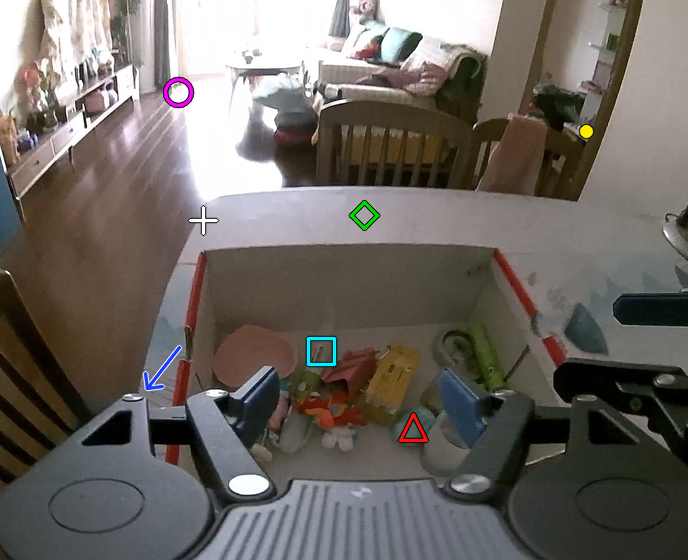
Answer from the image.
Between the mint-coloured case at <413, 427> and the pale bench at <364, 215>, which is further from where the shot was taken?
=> I think the pale bench.
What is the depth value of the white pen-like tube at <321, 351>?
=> 36.2 cm.
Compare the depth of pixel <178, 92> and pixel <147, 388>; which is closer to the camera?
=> Pixel <147, 388> is in front.
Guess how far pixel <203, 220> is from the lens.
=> That's 53.2 cm.
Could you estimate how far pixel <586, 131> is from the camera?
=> The camera is 259.1 cm from pixel <586, 131>.
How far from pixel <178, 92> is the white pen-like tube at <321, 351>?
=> I'd say 459.2 cm.
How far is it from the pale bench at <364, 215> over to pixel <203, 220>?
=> Close to 24.5 cm.
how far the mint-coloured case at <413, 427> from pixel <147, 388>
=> ~24.9 cm
